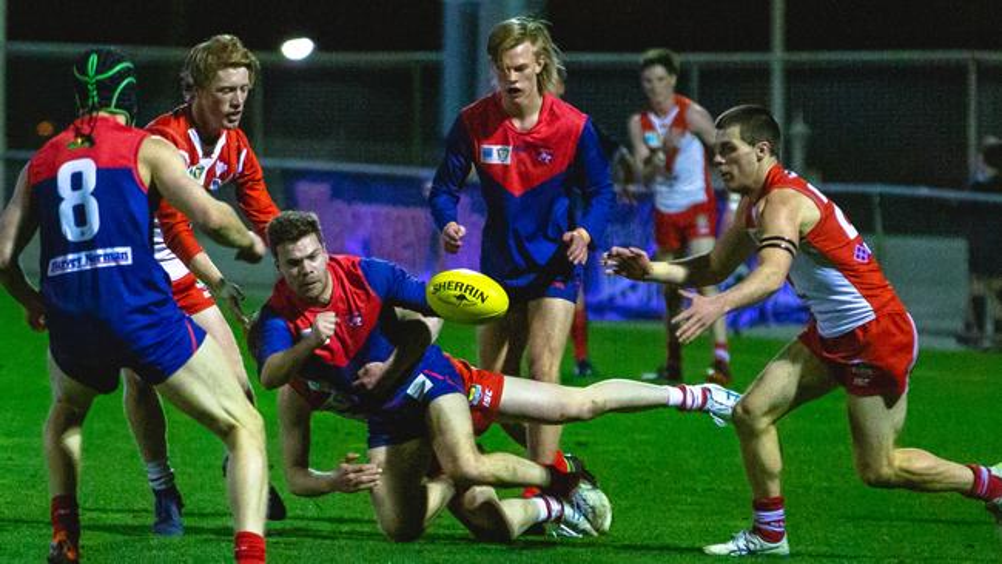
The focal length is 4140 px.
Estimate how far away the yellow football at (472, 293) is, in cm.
1703.1
